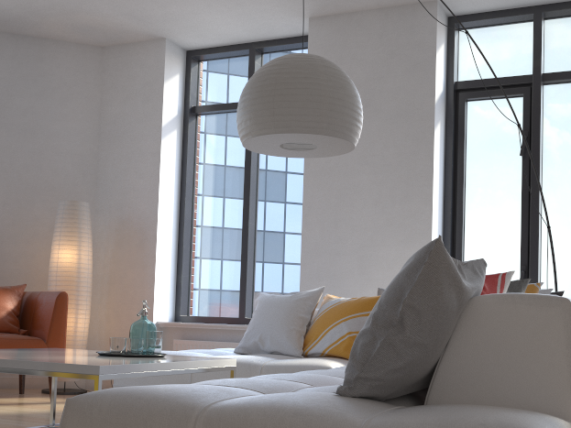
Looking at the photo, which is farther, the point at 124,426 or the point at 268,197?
the point at 268,197

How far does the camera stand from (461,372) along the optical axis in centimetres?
219

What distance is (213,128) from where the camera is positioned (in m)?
7.20

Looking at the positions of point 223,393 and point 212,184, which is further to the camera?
point 212,184

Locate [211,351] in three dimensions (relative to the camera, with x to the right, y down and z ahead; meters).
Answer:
(-0.45, 0.84, 4.92)

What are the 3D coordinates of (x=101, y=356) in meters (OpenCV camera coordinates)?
(-0.81, 0.63, 3.51)

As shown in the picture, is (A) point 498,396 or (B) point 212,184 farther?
(B) point 212,184

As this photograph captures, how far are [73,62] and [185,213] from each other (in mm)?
1630

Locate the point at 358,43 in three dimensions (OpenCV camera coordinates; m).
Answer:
(0.55, -1.28, 6.25)

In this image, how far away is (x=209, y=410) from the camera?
1957mm

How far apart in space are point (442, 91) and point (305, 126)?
2.80 meters

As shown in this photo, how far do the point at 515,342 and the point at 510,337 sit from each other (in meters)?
0.02

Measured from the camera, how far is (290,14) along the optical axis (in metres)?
6.38

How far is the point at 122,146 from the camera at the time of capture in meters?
7.00

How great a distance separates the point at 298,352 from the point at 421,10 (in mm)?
2803

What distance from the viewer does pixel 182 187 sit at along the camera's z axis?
7.10m

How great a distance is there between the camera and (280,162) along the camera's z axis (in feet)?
22.6

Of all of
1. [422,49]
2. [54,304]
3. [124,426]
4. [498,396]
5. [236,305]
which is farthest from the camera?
[236,305]

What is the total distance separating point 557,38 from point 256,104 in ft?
10.9

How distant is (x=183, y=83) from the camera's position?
721 centimetres

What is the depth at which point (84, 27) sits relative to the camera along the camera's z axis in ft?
22.2

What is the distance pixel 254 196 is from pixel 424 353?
4.84 metres

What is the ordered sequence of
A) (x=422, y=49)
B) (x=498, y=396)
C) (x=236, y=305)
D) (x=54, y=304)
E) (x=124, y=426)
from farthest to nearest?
(x=236, y=305), (x=422, y=49), (x=54, y=304), (x=498, y=396), (x=124, y=426)
